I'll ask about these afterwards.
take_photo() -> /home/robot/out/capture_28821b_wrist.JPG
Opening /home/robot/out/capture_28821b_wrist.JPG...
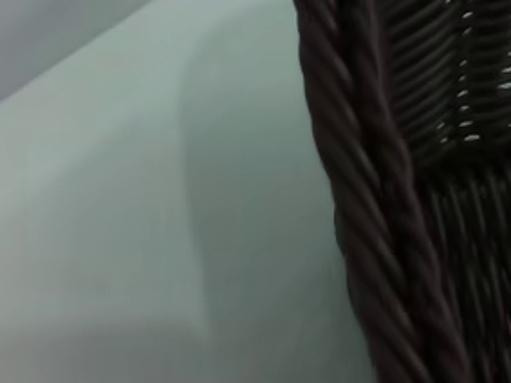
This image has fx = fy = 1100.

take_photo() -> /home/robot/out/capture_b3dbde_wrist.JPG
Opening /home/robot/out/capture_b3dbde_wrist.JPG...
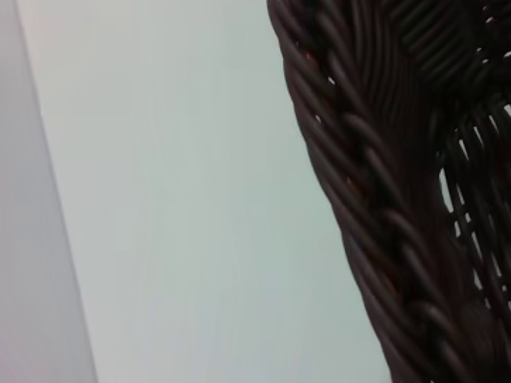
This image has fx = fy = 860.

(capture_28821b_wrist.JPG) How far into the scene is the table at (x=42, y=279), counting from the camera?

365 mm, roughly.

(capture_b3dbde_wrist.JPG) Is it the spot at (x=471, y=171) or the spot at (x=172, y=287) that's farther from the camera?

the spot at (x=172, y=287)

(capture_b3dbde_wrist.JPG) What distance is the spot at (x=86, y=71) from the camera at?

It's 445 mm away.

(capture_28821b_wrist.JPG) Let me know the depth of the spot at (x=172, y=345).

I'd estimate 359 mm.

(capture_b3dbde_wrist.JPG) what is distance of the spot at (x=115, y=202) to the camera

I'd estimate 418 mm.

